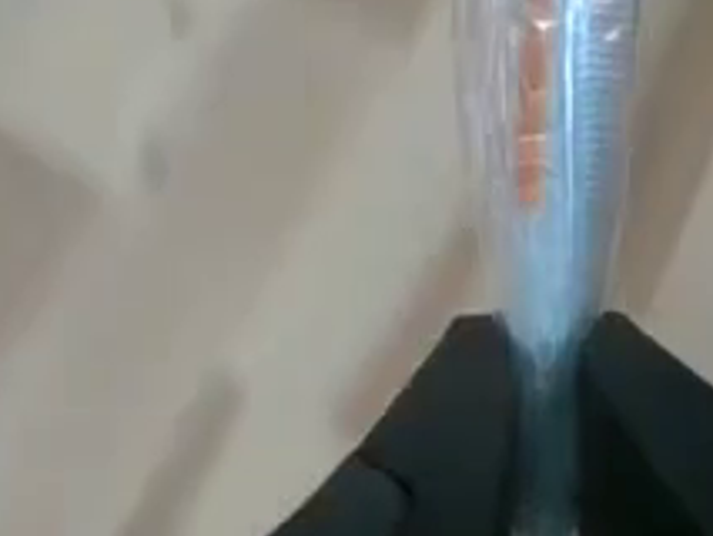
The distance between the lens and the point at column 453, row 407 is 84 millimeters.
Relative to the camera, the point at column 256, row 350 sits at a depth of 262 millimeters.
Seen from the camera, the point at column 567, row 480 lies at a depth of 94 millimeters.
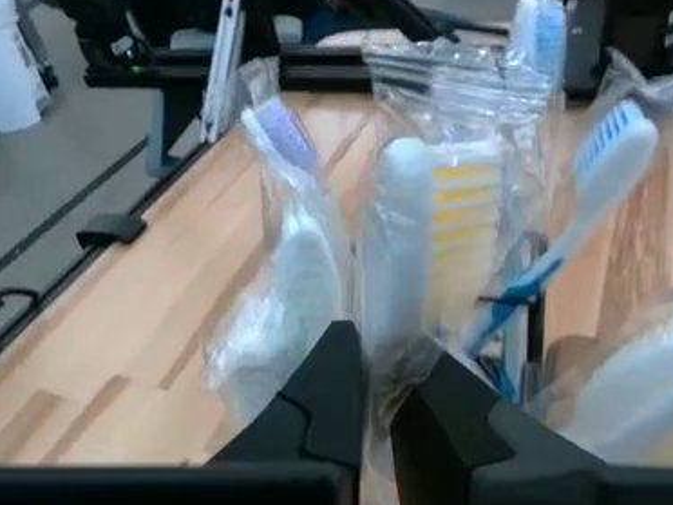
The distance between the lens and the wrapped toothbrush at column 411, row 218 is 82 millimeters.
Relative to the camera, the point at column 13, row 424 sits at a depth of 349 millimeters.
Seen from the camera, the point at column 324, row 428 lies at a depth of 67 millimeters.
